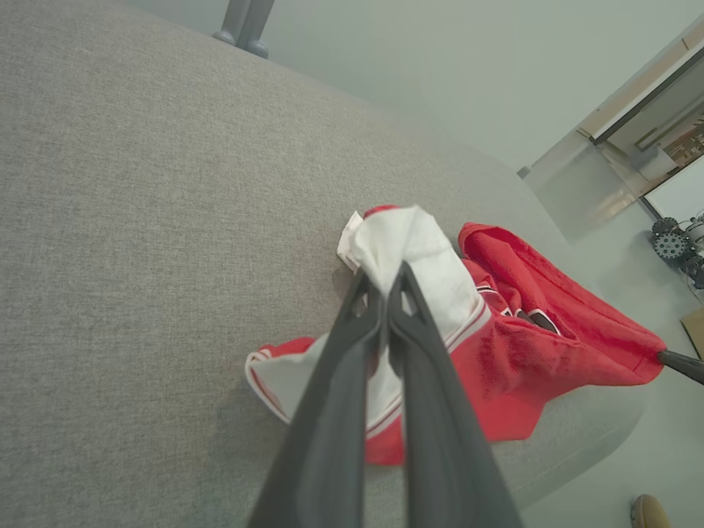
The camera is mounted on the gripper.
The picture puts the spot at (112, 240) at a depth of 0.20 meters.
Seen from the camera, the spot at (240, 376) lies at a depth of 0.20 meters.
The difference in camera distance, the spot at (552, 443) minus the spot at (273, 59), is -0.40 meters.
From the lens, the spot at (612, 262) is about 2.03 meters away.
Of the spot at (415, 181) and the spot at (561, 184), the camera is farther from the spot at (561, 184).
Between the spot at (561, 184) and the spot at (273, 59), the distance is 2.38 meters.
